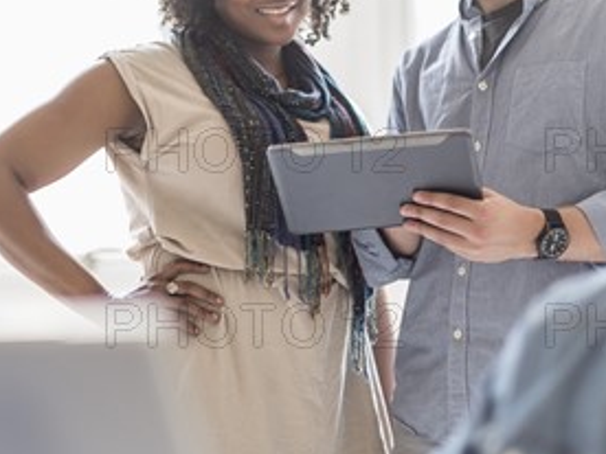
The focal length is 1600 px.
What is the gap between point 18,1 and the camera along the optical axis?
11.4 feet

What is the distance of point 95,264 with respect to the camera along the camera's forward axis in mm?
3346

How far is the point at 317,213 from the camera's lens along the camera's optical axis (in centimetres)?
206

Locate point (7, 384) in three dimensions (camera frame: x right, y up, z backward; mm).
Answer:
(-164, -88, -887)

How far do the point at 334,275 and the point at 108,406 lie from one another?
4.55 feet

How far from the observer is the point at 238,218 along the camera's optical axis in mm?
2185

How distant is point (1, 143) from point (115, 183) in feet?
4.05

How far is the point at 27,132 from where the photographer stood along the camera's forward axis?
7.36 feet

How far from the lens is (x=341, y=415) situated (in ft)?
7.22

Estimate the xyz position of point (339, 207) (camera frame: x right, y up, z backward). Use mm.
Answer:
(47, 26, -2058)

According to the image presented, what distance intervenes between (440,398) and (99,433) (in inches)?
54.3

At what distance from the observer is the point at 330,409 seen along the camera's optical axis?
218 cm

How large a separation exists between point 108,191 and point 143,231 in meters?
1.26

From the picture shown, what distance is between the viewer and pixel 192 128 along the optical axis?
2.18 m

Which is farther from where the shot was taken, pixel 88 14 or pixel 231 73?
pixel 88 14

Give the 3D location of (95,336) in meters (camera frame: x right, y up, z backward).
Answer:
(-0.11, -0.06, -0.88)

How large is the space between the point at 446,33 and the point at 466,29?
0.24 ft

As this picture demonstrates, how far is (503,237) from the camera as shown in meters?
2.04

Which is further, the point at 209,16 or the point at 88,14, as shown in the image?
the point at 88,14

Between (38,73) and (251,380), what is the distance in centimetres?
153

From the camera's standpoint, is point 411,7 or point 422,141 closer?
point 422,141
